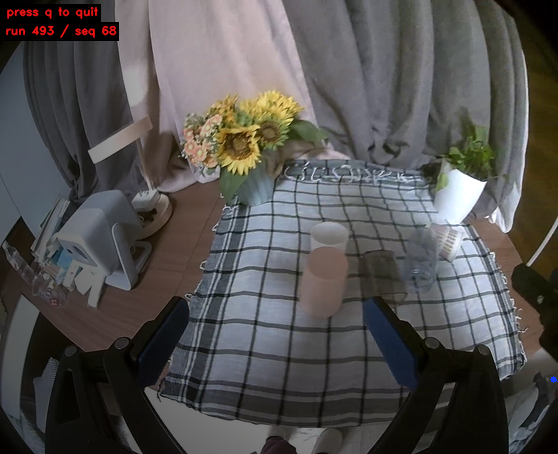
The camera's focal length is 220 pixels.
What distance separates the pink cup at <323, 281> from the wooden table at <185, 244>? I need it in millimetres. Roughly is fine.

349

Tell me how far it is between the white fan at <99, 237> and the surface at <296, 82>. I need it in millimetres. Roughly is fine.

558

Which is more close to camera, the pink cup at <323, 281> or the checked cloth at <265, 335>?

pink cup

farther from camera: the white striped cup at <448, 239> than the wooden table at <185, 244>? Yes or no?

No.

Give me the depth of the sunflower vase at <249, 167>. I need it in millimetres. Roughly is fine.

376

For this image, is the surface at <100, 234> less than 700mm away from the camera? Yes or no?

Yes.

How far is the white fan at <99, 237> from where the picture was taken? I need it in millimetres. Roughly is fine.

293

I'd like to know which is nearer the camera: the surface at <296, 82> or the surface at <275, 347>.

surface at <275, 347>

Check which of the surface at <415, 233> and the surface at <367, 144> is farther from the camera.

surface at <367, 144>

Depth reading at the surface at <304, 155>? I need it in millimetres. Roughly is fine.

602

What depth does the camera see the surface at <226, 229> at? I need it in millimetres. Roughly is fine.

490

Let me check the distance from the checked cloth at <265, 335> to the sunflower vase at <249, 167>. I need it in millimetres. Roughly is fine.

290

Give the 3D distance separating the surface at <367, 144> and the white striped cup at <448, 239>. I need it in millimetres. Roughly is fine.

334

